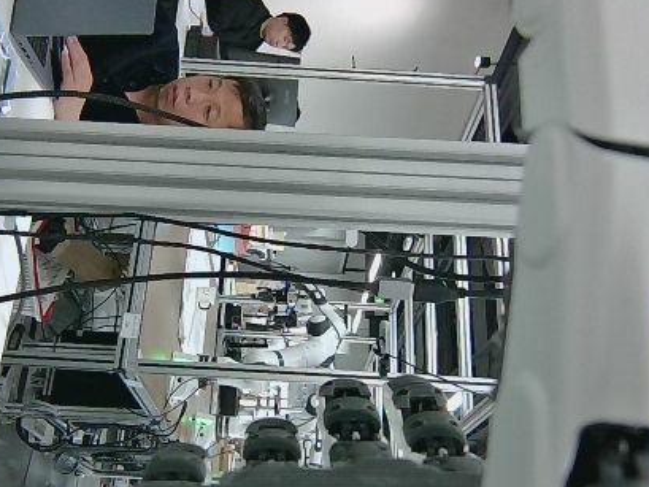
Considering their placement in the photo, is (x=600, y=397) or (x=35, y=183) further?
(x=35, y=183)

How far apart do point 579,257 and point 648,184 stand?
1.4 centimetres

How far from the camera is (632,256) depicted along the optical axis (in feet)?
0.330

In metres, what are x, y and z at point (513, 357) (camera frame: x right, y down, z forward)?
(0.028, 0.017, 0.110)

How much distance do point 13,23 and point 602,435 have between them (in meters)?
1.198

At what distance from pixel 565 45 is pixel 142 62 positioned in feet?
5.182

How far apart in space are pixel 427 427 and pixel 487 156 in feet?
1.024

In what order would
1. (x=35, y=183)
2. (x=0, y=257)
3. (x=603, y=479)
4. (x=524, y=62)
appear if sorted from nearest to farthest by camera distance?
(x=603, y=479)
(x=524, y=62)
(x=35, y=183)
(x=0, y=257)

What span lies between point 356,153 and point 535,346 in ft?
1.394

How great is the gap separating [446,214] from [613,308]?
0.416 meters

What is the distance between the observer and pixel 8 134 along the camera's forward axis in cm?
50.6

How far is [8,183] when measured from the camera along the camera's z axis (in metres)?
0.496

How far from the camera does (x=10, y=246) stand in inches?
44.32

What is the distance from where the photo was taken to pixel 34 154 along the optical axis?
0.501 metres

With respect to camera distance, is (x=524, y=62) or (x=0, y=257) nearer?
(x=524, y=62)

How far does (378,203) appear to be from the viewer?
0.511 meters

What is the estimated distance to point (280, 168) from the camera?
50.9 centimetres

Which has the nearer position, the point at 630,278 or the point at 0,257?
the point at 630,278

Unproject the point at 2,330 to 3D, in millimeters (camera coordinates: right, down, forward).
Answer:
(-497, 135, 1108)

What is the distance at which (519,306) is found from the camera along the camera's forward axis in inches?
4.39

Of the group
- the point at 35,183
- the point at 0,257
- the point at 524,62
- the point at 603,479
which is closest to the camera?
the point at 603,479

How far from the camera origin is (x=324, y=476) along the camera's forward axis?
0.127 metres

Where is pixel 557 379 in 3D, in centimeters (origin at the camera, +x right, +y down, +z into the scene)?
(3.2, 1.9, 10.1)
